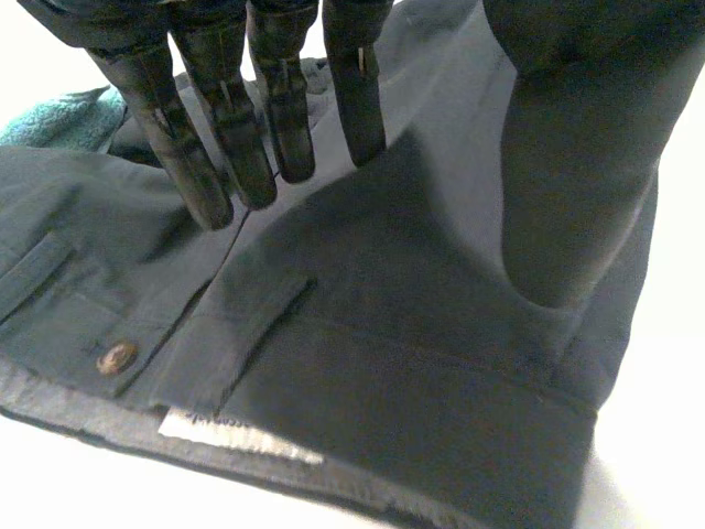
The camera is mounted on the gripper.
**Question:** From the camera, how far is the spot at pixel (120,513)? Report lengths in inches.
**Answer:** Roughly 5.9 in from the viewpoint.

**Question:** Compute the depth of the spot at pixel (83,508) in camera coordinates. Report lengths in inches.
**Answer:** Around 6.1 in.

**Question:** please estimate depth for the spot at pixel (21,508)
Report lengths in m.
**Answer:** Maybe 0.159 m.

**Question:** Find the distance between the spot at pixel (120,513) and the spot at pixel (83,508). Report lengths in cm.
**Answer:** Around 1.5 cm.

